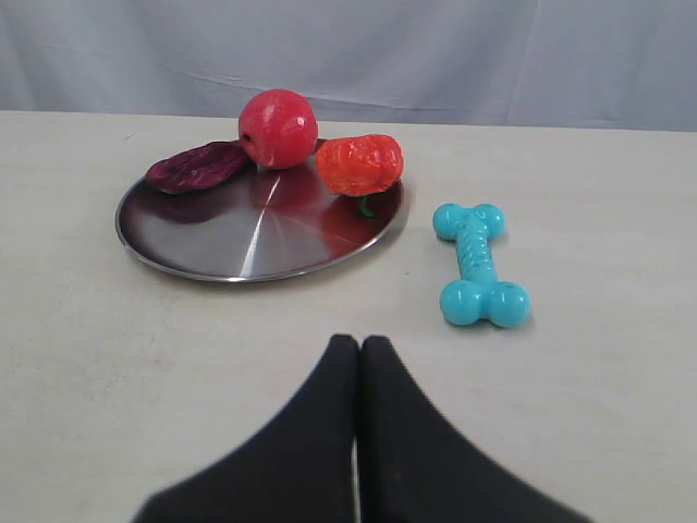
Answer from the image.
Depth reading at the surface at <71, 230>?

Roughly 49.7cm

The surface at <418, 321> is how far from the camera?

Roughly 38.2cm

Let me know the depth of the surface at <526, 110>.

Roughly 102.1cm

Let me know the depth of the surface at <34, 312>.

Roughly 40.6cm

